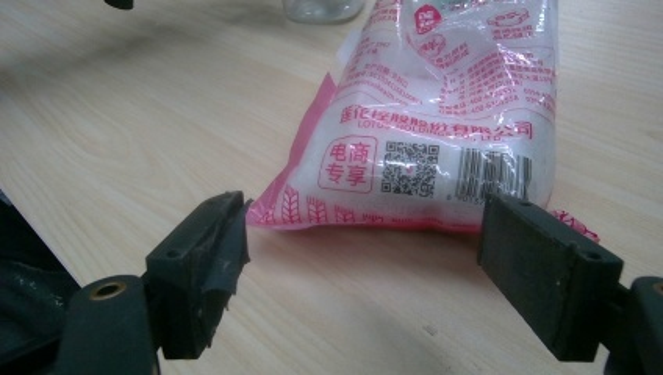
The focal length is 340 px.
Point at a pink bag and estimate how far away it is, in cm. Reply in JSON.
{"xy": [438, 117], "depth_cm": 15.2}
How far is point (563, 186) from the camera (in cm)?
17.8
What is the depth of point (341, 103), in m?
0.16
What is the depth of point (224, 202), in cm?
8.7
